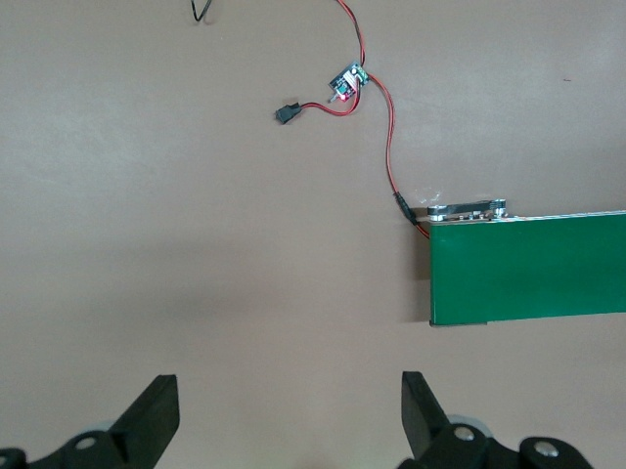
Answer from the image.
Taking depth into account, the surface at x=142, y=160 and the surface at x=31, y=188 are 182 millimetres apart.
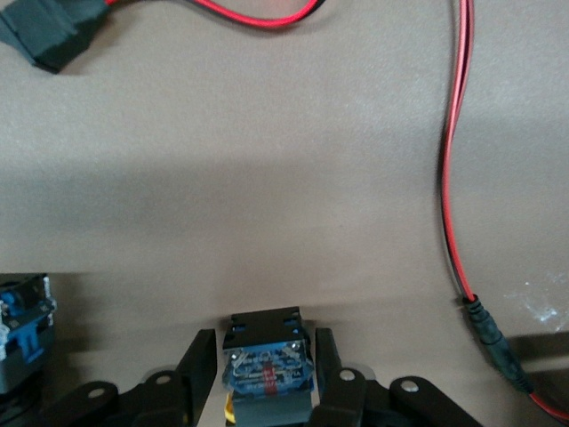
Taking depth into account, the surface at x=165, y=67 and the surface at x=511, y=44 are 142 millimetres apart.
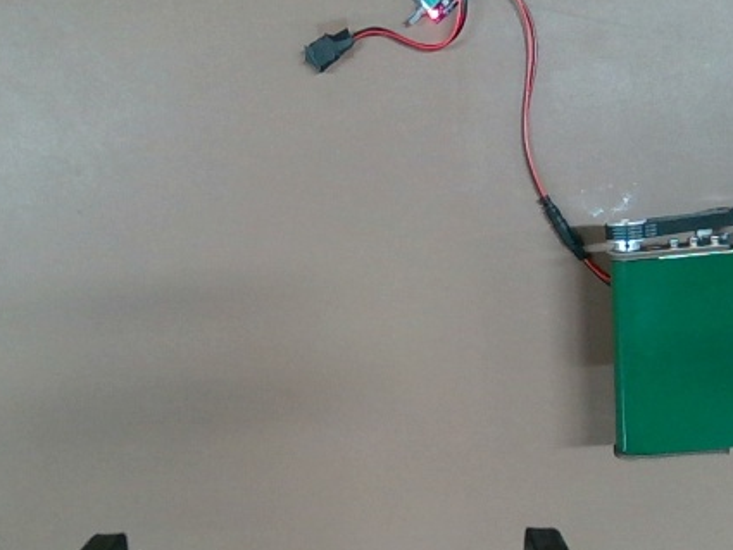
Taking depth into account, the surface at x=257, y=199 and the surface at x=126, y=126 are 120 millimetres apart.
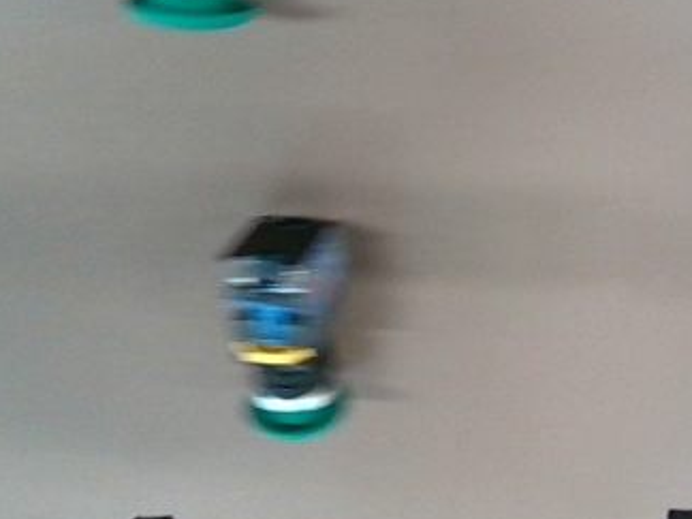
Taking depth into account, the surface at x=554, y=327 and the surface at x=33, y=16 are 214 millimetres apart.
